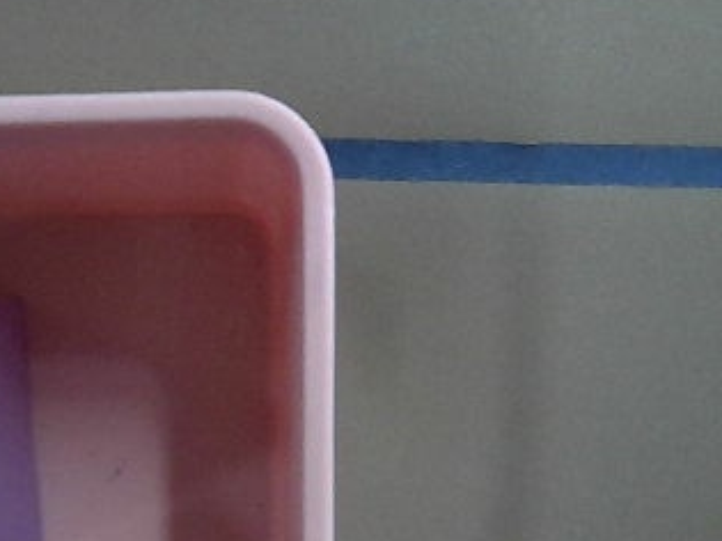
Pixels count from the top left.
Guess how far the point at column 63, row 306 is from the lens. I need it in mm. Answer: 253 mm
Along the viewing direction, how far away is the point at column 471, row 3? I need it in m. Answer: 0.262 m
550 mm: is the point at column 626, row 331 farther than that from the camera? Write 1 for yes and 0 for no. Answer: 0
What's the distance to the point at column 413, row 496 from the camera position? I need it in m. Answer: 0.260 m
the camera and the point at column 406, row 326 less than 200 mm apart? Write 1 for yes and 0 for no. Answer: 0
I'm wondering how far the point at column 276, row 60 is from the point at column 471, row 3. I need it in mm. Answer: 50 mm
